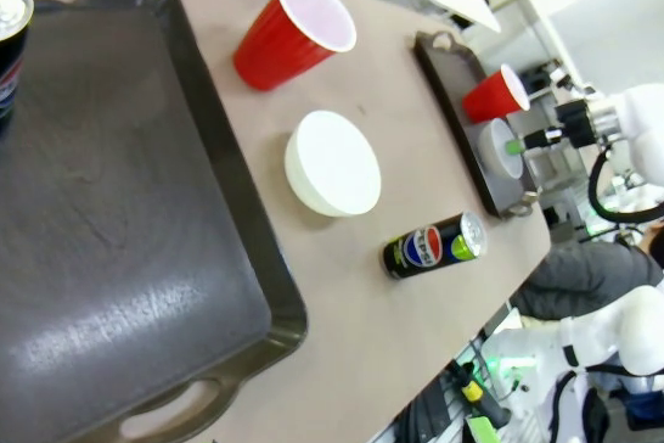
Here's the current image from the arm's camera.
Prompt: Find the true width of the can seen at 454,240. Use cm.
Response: ~4.5 centimetres

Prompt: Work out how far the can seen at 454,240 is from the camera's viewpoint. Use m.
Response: ~0.429 metres

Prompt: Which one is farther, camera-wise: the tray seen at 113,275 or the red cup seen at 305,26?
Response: the red cup

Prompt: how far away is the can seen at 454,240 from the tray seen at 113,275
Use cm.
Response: ~31.7 centimetres

